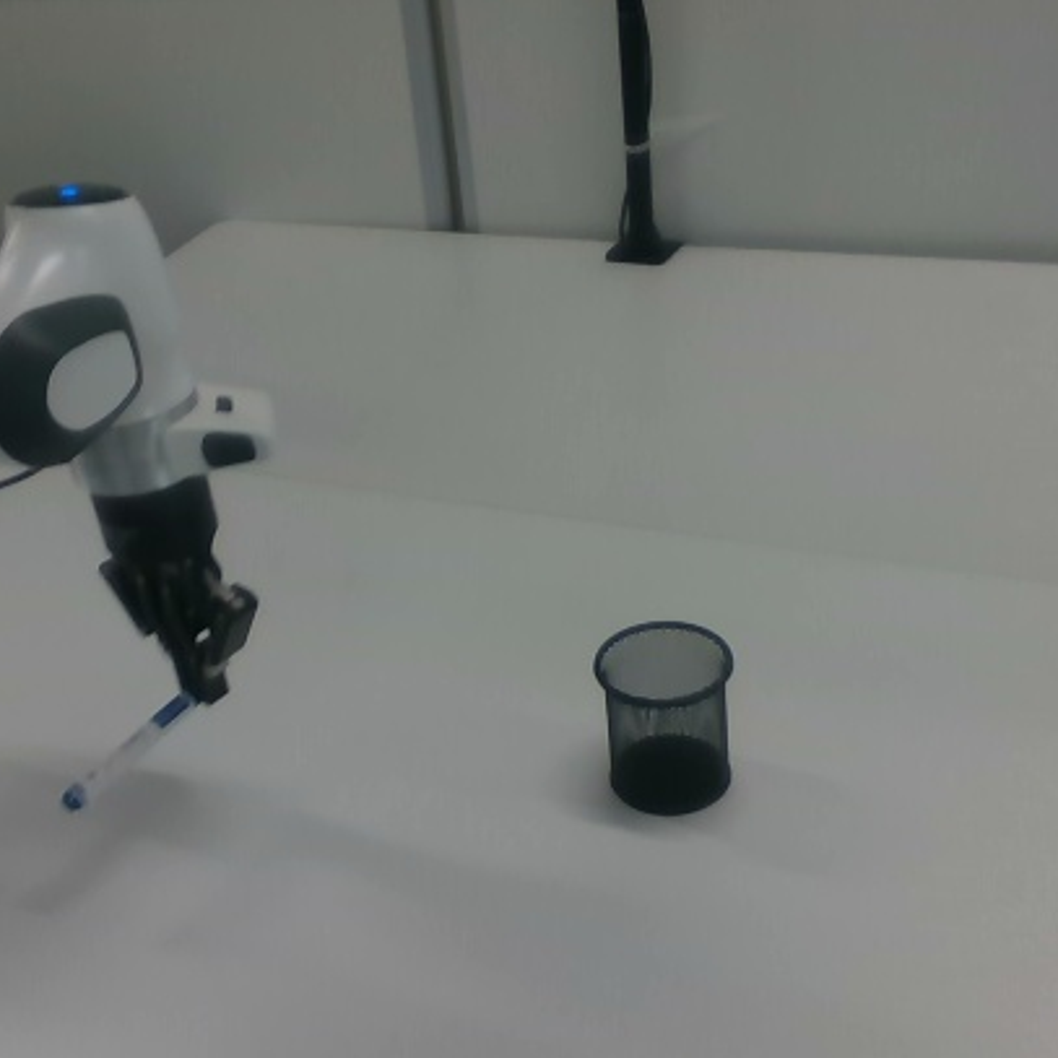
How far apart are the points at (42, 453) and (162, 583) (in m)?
0.176
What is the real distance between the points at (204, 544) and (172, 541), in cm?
2.3
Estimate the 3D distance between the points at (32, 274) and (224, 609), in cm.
24.8
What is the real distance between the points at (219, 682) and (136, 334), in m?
0.264
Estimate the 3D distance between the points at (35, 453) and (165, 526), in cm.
13.8
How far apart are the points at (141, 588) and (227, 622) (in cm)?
7.4
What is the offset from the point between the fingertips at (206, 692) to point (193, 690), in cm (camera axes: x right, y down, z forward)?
-0.9, -0.2, 0.1
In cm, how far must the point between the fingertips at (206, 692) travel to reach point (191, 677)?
1.6
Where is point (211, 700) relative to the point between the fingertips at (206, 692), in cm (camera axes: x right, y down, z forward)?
0.6, 0.4, -1.5
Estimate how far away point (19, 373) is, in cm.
83.0
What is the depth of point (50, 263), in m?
0.862
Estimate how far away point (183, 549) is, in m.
0.991
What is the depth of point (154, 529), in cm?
97.9
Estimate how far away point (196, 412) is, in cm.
95.6
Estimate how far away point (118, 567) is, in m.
1.070
